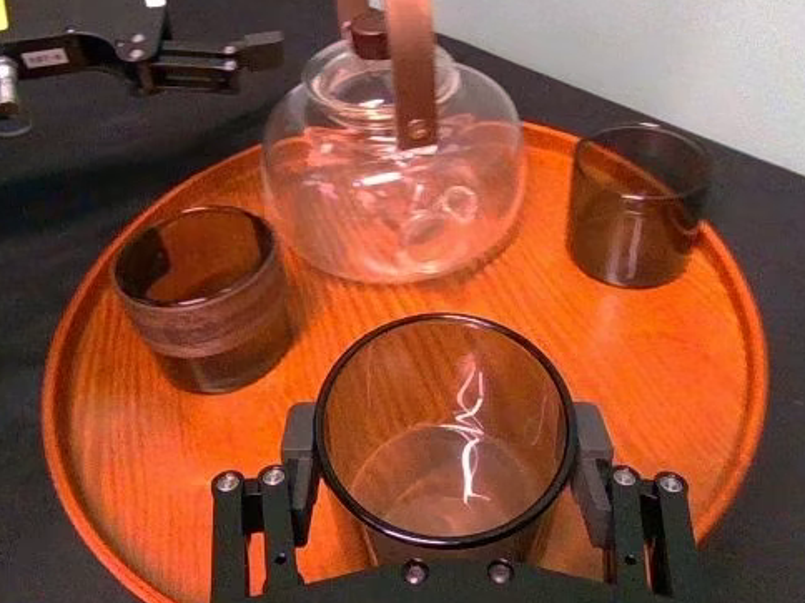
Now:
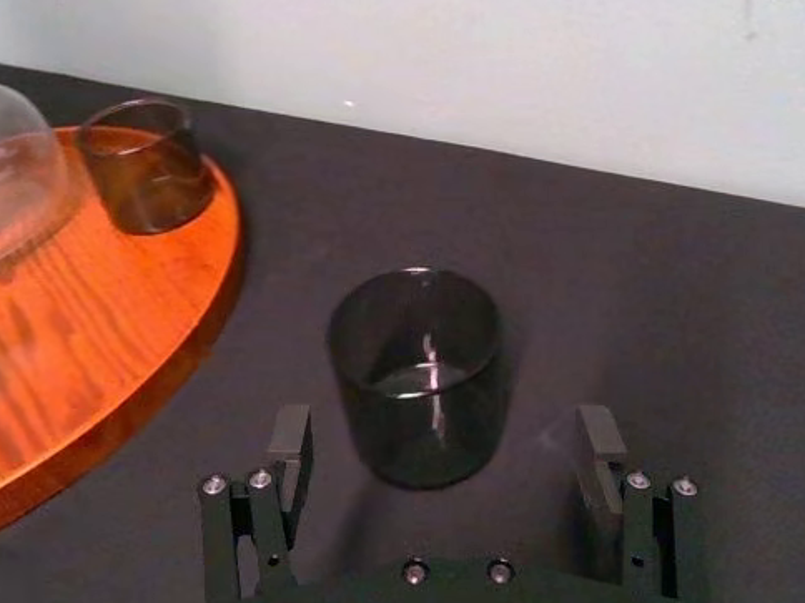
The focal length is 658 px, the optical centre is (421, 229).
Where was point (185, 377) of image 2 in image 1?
[719, 528]
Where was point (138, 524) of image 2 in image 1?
out of view
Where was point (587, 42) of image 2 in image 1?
out of view
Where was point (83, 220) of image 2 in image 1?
[536, 244]
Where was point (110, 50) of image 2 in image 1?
[531, 28]
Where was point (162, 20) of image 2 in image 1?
[617, 10]
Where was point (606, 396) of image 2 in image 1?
out of view
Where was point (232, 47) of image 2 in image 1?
[702, 59]
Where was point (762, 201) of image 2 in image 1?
out of view
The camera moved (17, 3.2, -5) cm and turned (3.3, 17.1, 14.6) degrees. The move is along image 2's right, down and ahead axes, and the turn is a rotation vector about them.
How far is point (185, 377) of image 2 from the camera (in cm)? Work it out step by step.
Match in image 1: (719, 528)
Lens distortion: small
With the camera's turn undone = (719, 528) rotated by (-3.3, -17.1, -14.6) degrees = (574, 487)
Parallax in x = 574 - 185 = 389 px
Pixels from centre = 574 - 421 = 153 px
Depth = (focal length · move right - pixels from centre · move ahead) / parallax = (658 · 17 - 153 · (-5)) / 389 = (11186 - (-765)) / 389 = 11951 / 389 = 30.7 cm
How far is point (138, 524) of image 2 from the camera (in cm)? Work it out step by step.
Match in image 1: out of view, so can't triangulate
Depth ≈ 24.8 cm
